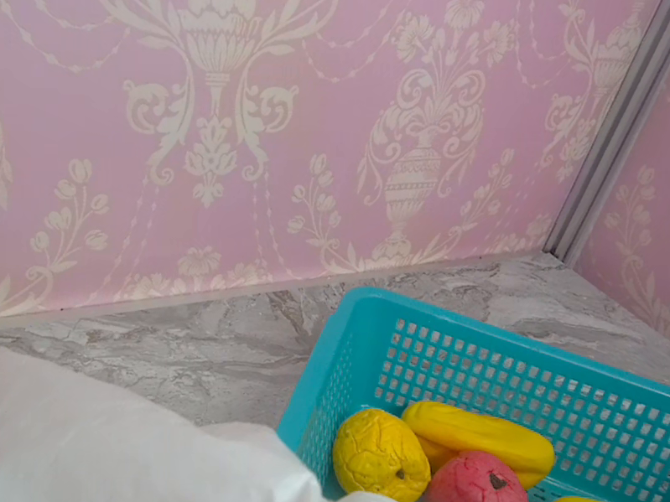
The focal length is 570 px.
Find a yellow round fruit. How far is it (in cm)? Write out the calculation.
Position in the image: (381, 461)
Endpoints: (334, 443), (429, 464)
Span in pixels = √((429 - 334)² + (464 - 443)²) = 97 px
Real span ≈ 7.6 cm
Distance from the camera = focal length × real span / span in pixels = 570 × 7.6 / 97 = 44.7 cm
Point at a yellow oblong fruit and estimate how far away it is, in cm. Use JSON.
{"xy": [449, 426], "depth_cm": 49.4}
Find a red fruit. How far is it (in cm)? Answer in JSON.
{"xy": [476, 492], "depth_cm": 43.0}
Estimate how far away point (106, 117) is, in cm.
54.3
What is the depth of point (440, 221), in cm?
80.8
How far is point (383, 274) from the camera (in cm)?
76.9
